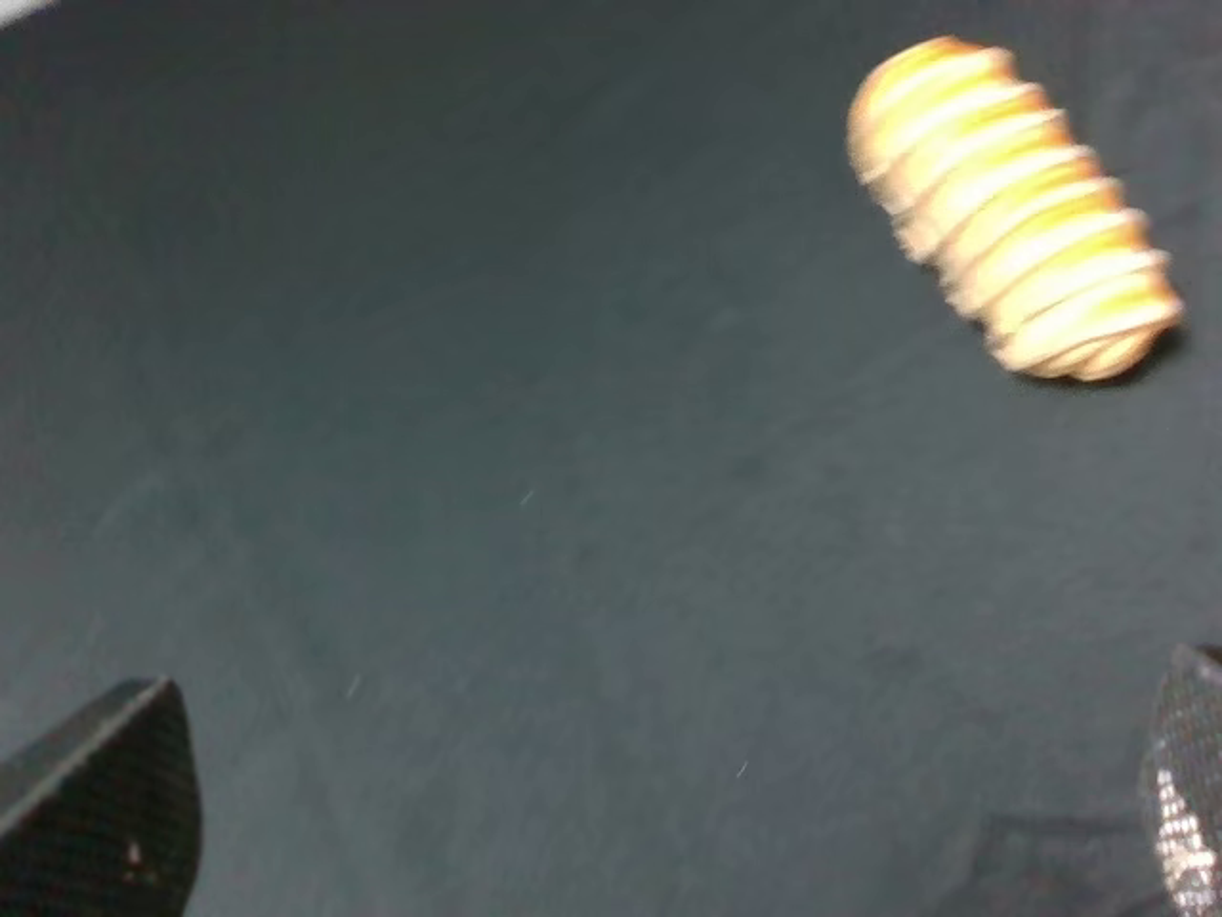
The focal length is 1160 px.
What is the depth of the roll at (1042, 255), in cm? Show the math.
Actual span ≈ 14.3 cm
Edges: (886, 61), (1131, 365)
Apparent span = sqrt((1131 - 886)^2 + (365 - 61)^2) = 390 px
Depth = focal length * actual span / apparent span = 1160 * 14.3 / 390 = 42.5 cm
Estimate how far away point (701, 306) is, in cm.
45.6
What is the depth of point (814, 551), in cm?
41.6
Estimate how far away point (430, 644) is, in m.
0.413
